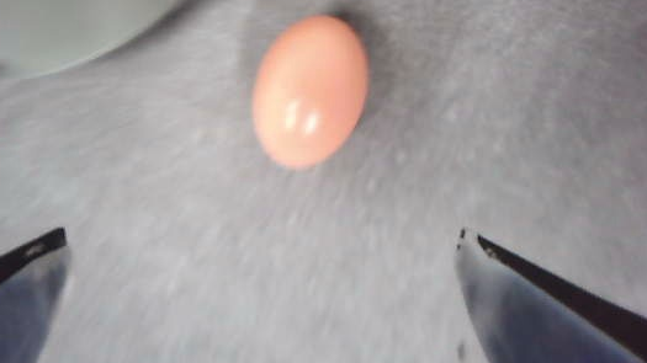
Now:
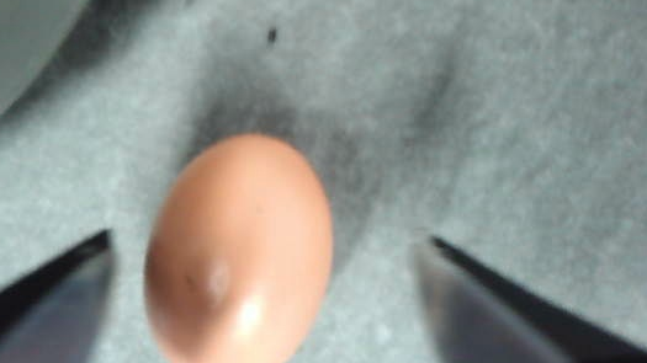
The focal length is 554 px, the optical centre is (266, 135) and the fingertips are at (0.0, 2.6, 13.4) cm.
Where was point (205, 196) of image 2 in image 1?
[289, 62]
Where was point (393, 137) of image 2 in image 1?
[410, 27]
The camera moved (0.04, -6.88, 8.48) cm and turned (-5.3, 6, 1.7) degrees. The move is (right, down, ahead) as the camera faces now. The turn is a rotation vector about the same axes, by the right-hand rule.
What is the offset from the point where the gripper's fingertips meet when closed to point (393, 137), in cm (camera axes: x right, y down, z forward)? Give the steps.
In image 1: (410, 27)
Lens distortion: small
With the camera's turn undone = (410, 27) rotated by (5.3, -6, -1.7) degrees = (348, -28)
Shift in y = -28 − 137 = -165 px
Pixels from centre = -28 − 135 = -163 px
Depth = (focal length × move down − pixels from centre × move ahead) / shift = (554 × (-6.88) − (-163) × 8.48) / (-165) = (-3811.52 − (-1382.24)) / (-165) = -2429.28 / (-165) = 14.7 cm
Right of the camera = (x − centre x) × depth / focal length = (393 − 266) × 14.7 / 554 = 3.4 cm
Down from the camera = (y − centre y) × depth / focal length = (137 − 135) × 14.7 / 554 = 0.1 cm
Offset = (right, down, depth) − fingertips = (3.4, 0.1, 14.7) − (0.0, 2.6, 13.4) = (3.4, -2.5, 1.3) cm
Would closing now pinch that exact spot? no
